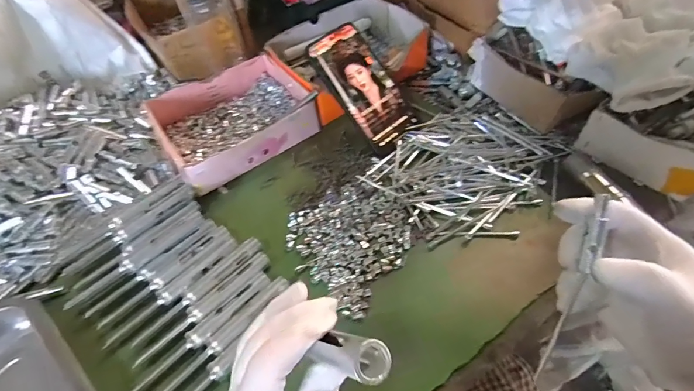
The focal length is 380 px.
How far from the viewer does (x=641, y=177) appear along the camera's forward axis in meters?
0.418

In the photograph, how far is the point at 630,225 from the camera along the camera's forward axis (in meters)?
0.256

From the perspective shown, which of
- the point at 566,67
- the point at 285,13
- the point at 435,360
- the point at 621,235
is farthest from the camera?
the point at 285,13

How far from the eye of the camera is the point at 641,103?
0.384 m

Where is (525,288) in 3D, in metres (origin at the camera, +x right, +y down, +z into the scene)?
(0.172, 0.090, 0.370)

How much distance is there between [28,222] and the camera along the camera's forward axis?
0.423m

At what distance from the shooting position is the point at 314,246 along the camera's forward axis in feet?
1.336

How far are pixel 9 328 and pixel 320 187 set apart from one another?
332 mm

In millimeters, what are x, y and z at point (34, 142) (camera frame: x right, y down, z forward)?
(-384, -65, 470)

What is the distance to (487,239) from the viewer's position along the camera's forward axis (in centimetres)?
39.4

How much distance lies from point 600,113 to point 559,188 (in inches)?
3.55

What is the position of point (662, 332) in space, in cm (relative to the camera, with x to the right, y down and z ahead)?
(19.2, 8.4, 23.4)

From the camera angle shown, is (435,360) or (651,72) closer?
(435,360)

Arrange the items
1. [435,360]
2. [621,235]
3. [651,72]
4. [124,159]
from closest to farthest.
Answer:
[621,235] → [435,360] → [651,72] → [124,159]

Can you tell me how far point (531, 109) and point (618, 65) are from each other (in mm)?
95

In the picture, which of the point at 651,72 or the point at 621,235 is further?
the point at 651,72

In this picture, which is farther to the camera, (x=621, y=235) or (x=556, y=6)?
(x=556, y=6)

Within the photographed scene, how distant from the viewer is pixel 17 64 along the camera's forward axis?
52.5cm

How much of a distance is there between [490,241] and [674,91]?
228 millimetres

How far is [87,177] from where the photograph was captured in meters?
0.462

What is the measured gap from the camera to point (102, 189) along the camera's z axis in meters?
0.458

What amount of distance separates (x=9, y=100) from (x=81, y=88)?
8.8 cm

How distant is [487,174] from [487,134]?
0.058m
